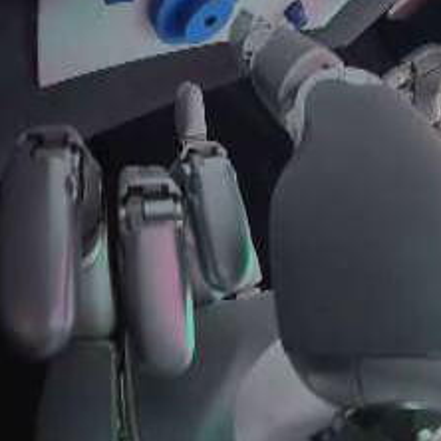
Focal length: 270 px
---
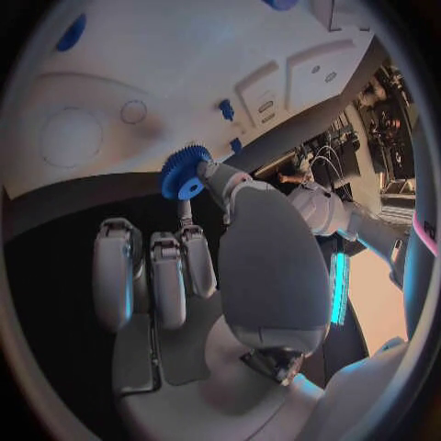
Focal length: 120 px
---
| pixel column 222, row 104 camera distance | 12 cm |
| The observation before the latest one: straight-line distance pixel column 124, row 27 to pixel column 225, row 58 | 16 cm |
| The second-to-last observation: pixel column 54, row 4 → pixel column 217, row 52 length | 18 cm |
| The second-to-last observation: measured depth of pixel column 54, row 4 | 9 cm |
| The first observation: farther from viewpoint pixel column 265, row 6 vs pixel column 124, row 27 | Pixel column 265, row 6 |
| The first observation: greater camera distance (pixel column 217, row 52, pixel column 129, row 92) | Pixel column 217, row 52 |
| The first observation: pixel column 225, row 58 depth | 27 cm |
